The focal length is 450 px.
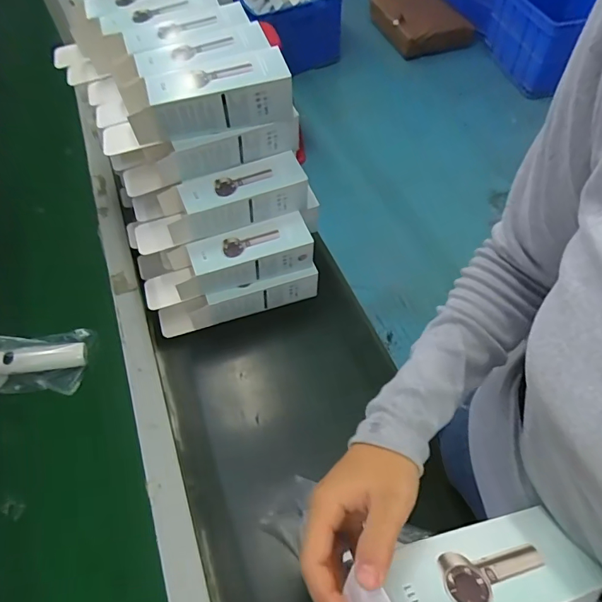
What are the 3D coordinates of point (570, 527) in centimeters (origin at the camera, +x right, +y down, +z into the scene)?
(18.5, 15.5, 30.8)

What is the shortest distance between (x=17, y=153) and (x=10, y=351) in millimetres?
675

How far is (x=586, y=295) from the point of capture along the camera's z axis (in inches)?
8.38

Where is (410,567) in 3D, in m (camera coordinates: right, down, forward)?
(0.068, 0.164, 0.277)

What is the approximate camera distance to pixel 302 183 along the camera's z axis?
59.6cm

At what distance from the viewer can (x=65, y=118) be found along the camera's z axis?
3.541 ft

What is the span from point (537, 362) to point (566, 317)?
0.106 feet

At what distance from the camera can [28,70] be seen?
104.9 centimetres

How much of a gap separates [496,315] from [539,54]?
234.6 centimetres

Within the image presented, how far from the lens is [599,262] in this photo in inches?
7.85

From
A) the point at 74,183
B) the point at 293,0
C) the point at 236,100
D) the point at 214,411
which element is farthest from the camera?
the point at 293,0

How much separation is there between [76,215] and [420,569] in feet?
3.839

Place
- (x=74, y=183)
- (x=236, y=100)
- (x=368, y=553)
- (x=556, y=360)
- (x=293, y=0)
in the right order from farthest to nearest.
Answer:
1. (x=293, y=0)
2. (x=74, y=183)
3. (x=236, y=100)
4. (x=368, y=553)
5. (x=556, y=360)

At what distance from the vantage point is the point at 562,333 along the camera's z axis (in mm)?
224

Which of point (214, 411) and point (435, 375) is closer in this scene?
point (435, 375)

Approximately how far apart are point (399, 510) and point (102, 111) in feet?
1.935

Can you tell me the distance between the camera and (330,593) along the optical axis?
269mm

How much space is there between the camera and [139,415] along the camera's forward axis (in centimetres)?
57.9

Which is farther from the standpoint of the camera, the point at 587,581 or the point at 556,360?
the point at 587,581

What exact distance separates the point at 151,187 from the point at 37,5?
0.758 metres

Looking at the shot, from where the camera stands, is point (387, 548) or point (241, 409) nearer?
point (387, 548)

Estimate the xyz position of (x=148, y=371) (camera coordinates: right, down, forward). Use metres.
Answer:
(-0.208, 0.097, 0.613)

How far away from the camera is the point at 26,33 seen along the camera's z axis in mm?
1024
